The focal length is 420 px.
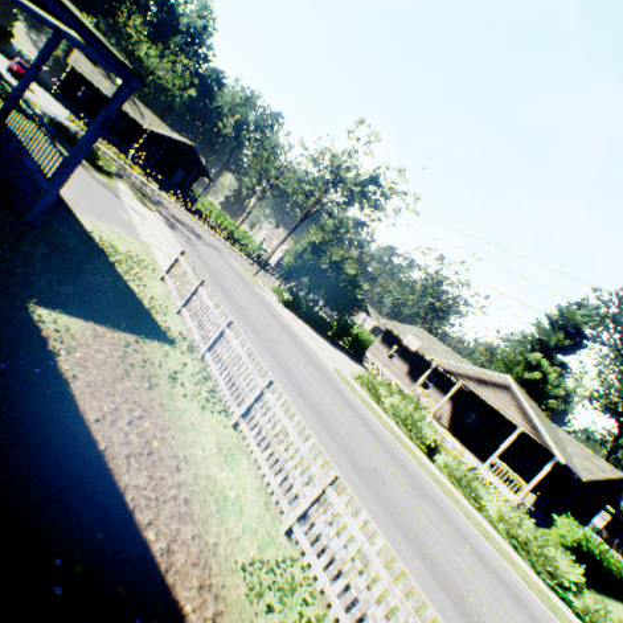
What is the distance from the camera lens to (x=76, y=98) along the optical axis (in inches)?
1925

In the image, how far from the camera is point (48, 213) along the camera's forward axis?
11409 mm

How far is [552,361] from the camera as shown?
156 feet

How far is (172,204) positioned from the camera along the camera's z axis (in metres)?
41.8

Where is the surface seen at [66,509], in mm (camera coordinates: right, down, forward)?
(-2507, 2024, 4135)

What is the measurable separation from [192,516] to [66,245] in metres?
8.04

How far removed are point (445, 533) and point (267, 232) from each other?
67.6 metres

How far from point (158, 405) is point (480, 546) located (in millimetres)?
13475

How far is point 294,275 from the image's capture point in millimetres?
37963

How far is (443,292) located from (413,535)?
220ft

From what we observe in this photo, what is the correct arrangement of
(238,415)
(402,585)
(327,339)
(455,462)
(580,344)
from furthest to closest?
(580,344) > (327,339) > (455,462) > (238,415) > (402,585)

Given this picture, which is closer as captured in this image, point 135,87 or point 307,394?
point 135,87

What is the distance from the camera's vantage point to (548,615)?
1427 centimetres

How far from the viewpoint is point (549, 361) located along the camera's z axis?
4633cm

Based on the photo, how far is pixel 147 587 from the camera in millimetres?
4120

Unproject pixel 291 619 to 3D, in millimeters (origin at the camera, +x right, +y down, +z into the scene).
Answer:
(-271, 3819, 5304)

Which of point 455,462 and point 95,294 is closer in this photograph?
point 95,294

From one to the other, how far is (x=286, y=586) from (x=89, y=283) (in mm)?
7435

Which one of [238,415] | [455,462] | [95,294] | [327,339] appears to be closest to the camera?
[238,415]

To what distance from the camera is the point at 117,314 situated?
358 inches

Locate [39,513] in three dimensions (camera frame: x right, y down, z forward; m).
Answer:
(-2.63, 1.94, 3.87)

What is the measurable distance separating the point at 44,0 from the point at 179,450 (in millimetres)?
8706

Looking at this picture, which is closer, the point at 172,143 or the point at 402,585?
the point at 402,585
